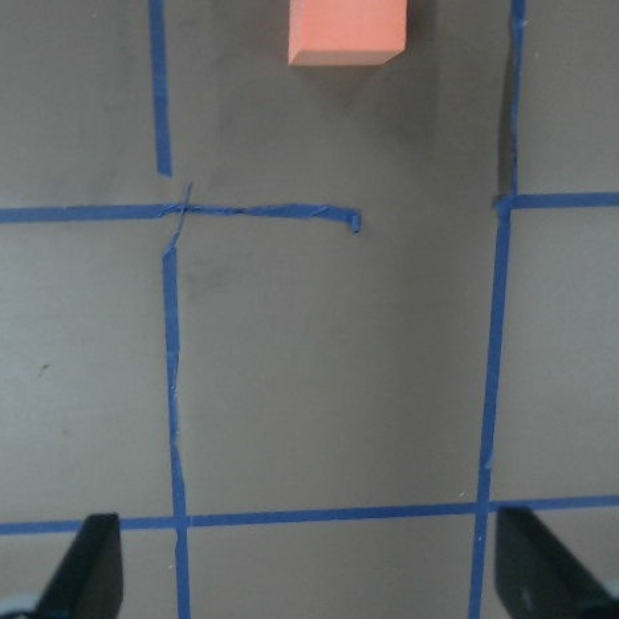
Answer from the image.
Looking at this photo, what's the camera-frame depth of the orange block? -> approximately 34.9 cm
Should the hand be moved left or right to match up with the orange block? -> right
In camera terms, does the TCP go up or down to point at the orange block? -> up
